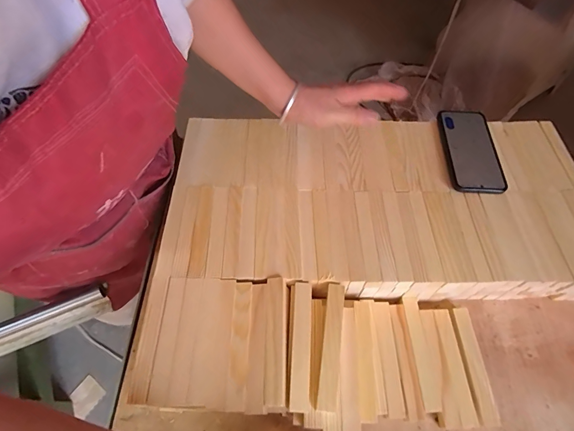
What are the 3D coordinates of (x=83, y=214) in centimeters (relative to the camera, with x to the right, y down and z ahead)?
(-17.5, -0.1, 29.9)

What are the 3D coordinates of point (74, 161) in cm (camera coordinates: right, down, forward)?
(-15.0, -3.8, 24.5)

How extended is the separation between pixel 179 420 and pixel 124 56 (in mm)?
407

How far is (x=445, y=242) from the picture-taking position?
1.498 ft

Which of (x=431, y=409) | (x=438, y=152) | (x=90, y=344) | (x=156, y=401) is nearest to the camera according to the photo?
(x=156, y=401)

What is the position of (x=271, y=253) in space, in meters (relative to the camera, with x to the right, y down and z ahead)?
(-0.020, 0.050, 0.448)

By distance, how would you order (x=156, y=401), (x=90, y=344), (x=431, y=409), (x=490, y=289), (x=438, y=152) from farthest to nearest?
(x=90, y=344) > (x=438, y=152) > (x=490, y=289) > (x=431, y=409) > (x=156, y=401)

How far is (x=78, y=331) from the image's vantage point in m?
1.275

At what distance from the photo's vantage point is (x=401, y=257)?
44.8cm

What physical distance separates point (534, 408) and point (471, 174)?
0.312 metres

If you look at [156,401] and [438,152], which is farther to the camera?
[438,152]

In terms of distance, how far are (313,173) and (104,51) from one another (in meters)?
0.334

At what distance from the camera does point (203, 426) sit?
418mm

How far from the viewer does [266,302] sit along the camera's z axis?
1.367 ft

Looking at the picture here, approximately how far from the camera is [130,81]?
256mm

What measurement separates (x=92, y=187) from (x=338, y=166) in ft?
1.127

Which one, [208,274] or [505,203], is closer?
[208,274]

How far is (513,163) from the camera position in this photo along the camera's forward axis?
517 mm

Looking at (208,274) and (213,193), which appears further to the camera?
(213,193)

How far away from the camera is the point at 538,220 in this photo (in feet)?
1.546

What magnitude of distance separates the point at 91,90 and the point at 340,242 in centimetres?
33.0

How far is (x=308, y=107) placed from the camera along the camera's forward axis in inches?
17.18

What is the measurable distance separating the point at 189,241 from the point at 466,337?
393 millimetres
